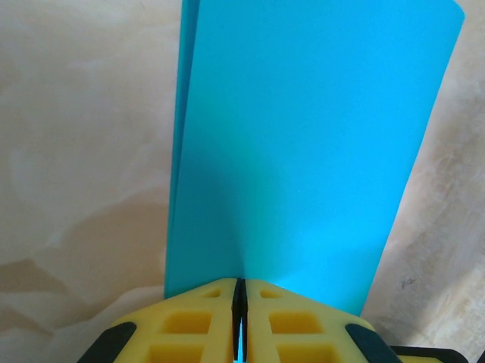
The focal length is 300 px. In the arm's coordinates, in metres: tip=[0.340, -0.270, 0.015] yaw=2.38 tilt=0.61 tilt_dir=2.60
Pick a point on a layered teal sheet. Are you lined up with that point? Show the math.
Layered teal sheet: pixel (305, 97)
Where the gripper would land if lowered vertically: (238, 290)
Gap right in the image ≈ 0.022 m
Gap up in the image ≈ 0.058 m
Image right, in the arm's axes = (cos(yaw), sin(yaw)) = (cos(2.38), sin(2.38)) = (-0.724, 0.690)
Image up, in the arm's axes = (-sin(yaw), cos(yaw)) = (-0.690, -0.724)
Move = gap right · image right + gap up · image up = 0.022 · (-0.724, 0.690) + 0.058 · (-0.690, -0.724) = (-0.056, -0.027) m
New position = tip + move = (0.340, -0.270) + (-0.056, -0.027) = (0.284, -0.297) m
Distance to move = √((-0.056)² + (-0.027)²) = 0.062 m
Lined up (within 0.02 m)? 0.062 ≥ 0.02, so no
